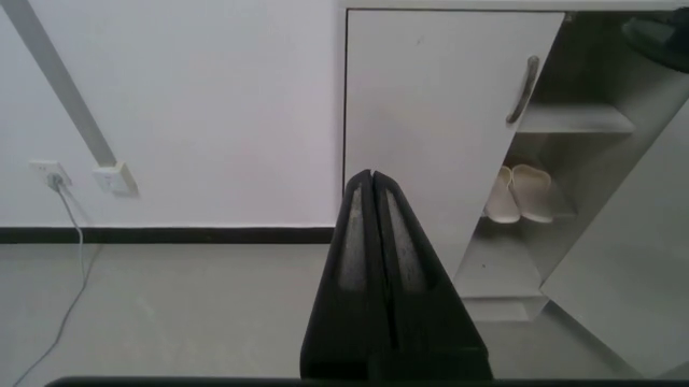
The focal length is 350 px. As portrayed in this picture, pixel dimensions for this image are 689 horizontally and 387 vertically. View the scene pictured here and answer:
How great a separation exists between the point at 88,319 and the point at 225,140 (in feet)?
2.21

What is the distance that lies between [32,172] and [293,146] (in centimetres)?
75.0

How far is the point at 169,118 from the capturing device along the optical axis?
0.88m

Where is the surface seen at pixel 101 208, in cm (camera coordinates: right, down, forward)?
(-74.8, 3.3, 109.0)

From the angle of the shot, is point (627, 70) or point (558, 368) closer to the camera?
point (627, 70)

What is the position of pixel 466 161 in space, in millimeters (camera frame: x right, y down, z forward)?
(209, -60, 593)

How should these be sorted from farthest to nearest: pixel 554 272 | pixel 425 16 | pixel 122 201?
pixel 122 201, pixel 554 272, pixel 425 16

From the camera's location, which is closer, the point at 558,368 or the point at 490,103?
the point at 490,103

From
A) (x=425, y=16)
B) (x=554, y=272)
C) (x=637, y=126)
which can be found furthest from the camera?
(x=554, y=272)

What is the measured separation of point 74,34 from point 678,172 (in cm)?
118.0

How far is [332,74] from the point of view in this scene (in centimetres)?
77.9

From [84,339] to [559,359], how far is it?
1.33 meters

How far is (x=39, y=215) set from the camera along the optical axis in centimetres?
111.5

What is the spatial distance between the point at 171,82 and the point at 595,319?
44.96 inches

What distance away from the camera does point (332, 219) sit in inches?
42.24

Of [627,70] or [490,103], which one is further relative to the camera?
[627,70]

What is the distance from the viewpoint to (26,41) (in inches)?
28.64

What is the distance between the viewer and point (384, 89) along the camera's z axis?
0.49 m

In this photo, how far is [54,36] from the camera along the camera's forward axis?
2.424ft

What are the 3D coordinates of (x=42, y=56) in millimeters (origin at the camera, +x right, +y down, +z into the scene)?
(-642, -302, 752)

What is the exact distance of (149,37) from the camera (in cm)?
74.2

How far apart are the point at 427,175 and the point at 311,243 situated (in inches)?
26.39

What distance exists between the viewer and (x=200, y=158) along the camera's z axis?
0.96 m
